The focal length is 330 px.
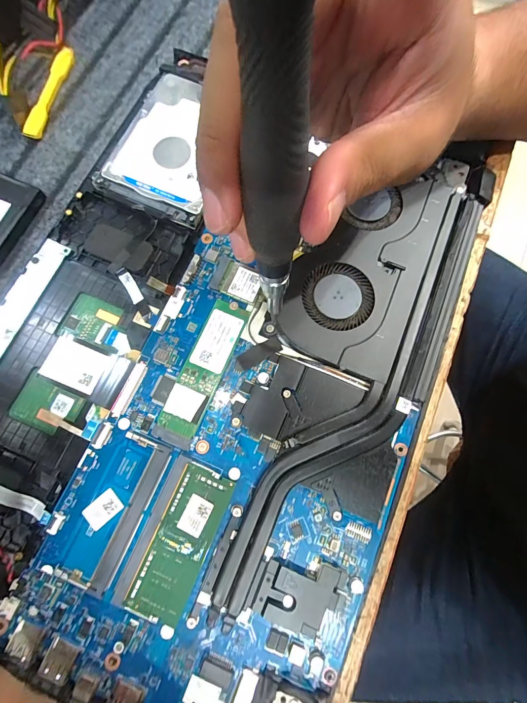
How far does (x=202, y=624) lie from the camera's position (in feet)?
0.51

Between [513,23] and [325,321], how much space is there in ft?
0.56

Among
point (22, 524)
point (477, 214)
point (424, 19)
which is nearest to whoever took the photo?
point (424, 19)

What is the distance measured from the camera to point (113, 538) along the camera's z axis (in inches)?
6.50

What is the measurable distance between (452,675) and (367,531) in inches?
13.08

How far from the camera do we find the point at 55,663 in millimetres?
151

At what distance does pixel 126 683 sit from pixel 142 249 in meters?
0.22

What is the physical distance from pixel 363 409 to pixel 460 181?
0.17 meters

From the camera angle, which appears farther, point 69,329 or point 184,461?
point 69,329

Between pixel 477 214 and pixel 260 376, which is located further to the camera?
pixel 477 214

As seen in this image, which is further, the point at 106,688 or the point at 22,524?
the point at 22,524

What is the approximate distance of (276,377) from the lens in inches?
7.22

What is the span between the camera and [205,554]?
0.16m

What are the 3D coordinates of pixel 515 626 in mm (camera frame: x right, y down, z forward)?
(264, 287, 346)

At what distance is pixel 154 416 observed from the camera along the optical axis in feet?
0.59

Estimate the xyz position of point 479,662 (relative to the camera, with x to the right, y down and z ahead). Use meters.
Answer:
(0.222, 0.320, 0.341)

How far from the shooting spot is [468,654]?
13.27 inches

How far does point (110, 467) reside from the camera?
174mm

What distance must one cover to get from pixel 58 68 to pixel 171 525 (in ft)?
1.06

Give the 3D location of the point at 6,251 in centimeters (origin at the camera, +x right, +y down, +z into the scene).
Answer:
(-16.6, -6.5, 21.4)

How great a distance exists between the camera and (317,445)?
17.5cm

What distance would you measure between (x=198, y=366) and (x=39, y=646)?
14.8cm

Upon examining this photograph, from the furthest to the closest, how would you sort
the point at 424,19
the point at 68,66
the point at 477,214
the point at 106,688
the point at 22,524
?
the point at 68,66, the point at 477,214, the point at 22,524, the point at 106,688, the point at 424,19
